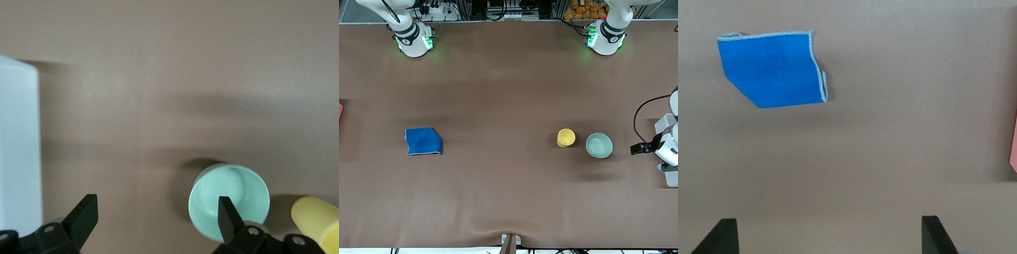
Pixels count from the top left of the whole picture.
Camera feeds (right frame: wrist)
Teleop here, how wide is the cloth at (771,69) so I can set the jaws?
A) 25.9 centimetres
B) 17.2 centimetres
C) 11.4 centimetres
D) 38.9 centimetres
B)

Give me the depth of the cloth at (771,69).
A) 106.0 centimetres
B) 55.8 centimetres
B)

